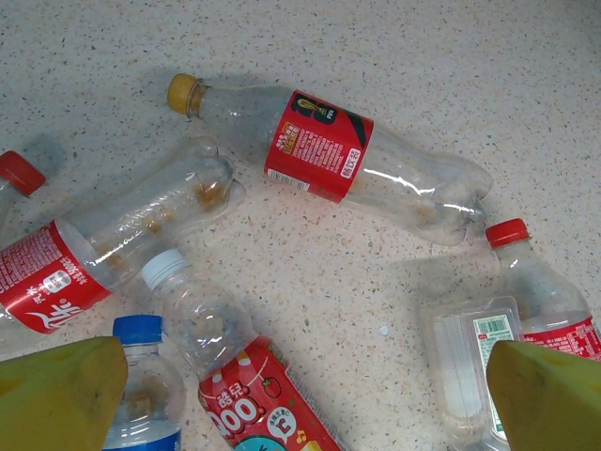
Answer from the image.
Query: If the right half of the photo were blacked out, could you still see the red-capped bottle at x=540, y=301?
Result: No
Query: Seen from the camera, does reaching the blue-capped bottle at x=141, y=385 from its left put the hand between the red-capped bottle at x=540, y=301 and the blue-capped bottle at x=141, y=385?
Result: No
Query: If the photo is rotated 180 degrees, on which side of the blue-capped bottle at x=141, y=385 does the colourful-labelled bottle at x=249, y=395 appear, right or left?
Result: Left
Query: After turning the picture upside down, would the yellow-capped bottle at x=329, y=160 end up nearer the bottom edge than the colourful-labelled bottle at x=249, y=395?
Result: Yes
